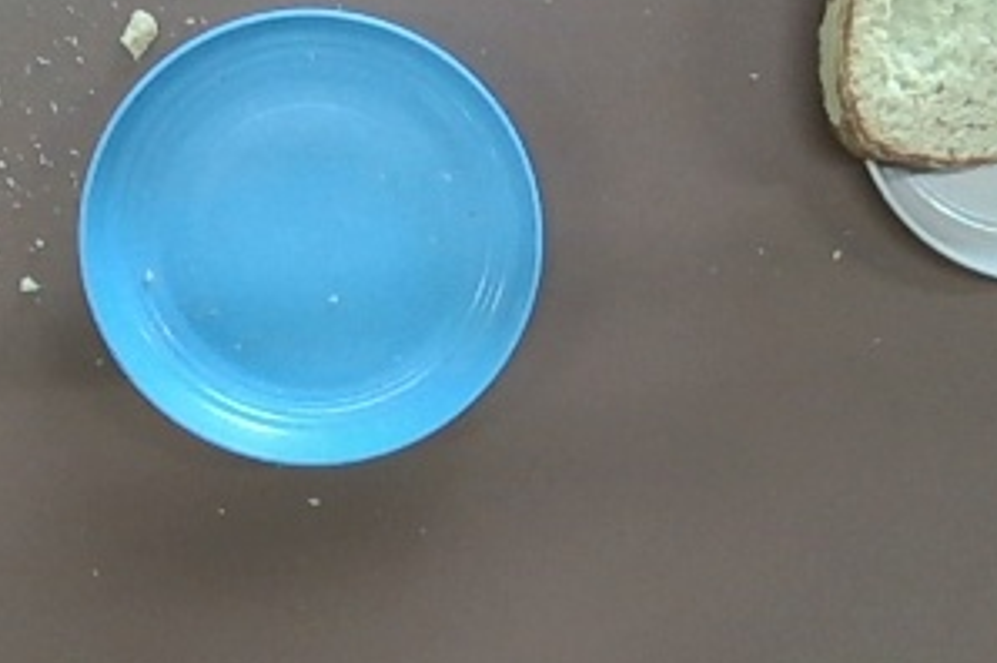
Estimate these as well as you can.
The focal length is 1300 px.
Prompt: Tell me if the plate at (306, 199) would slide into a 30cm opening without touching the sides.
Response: Yep

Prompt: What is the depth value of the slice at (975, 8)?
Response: 52.2cm from the camera.

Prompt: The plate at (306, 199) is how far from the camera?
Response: 57.0cm.

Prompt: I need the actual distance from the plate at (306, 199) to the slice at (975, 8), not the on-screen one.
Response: They're about 28.7cm apart.

